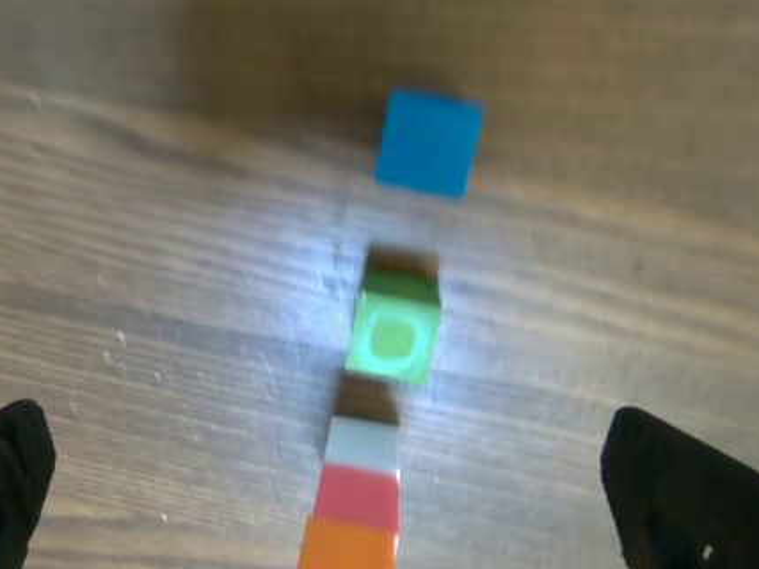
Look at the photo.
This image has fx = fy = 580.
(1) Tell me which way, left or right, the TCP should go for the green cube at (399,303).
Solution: Right
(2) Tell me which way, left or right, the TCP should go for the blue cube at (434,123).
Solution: Right
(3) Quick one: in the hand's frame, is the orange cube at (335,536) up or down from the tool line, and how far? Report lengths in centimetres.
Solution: 7.1 cm down
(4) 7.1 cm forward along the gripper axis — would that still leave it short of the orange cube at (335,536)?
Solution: No
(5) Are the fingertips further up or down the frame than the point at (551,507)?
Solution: Up
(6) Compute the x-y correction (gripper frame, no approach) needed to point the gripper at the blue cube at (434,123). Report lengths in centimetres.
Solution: 2.9 cm right / 3.0 cm up
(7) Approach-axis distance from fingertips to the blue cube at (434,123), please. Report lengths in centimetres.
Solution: 8.7 cm
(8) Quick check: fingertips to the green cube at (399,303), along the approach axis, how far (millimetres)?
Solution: 75 mm
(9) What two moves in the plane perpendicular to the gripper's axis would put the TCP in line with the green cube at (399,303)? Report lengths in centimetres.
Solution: 2.1 cm right / 2.2 cm down
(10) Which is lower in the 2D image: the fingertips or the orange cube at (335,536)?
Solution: The orange cube at (335,536)
